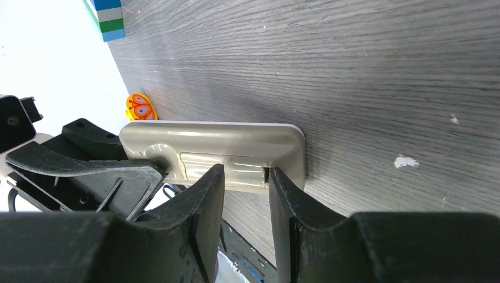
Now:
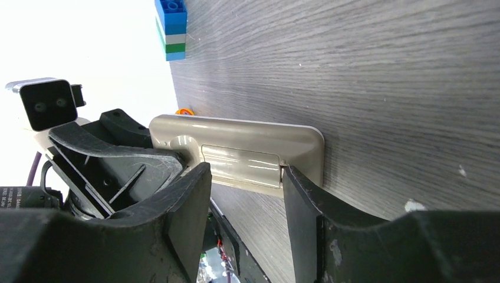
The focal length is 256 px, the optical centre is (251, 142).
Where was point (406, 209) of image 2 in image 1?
[396, 165]
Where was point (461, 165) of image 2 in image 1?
[454, 114]
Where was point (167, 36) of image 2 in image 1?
[99, 12]
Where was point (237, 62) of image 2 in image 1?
[189, 33]
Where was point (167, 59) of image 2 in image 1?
[105, 39]
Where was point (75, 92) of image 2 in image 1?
moved
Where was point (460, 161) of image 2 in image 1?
[452, 109]
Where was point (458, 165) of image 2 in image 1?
[450, 115]
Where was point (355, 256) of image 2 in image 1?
on the gripper
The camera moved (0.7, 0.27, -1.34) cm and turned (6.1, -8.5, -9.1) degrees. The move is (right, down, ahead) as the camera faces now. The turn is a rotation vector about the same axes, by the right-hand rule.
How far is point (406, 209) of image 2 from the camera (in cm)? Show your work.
In image 1: (396, 165)
Lens distortion: small
With the camera's turn undone = (396, 165) rotated by (-6.1, 8.5, 9.1) degrees = (446, 226)
Shift in x = 446 - 406 = 40 px
Pixels from centre = 446 - 251 = 195 px
Depth = (focal length * move right - pixels from centre * move ahead) / shift = (256 * 0.7 - 195 * (-1.34)) / 40 = (179.2 - (-261.3)) / 40 = 440.5 / 40 = 11.0 cm
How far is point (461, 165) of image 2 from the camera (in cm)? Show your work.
In image 1: (454, 114)
Lens distortion: small
With the camera's turn undone = (454, 114) rotated by (-6.1, 8.5, 9.1) degrees = (525, 180)
Shift in x = 525 - 461 = 64 px
Pixels from centre = 525 - 251 = 274 px
Depth = (focal length * move right - pixels from centre * move ahead) / shift = (256 * 0.7 - 274 * (-1.34)) / 64 = (179.2 - (-367.16)) / 64 = 546.36 / 64 = 8.5 cm
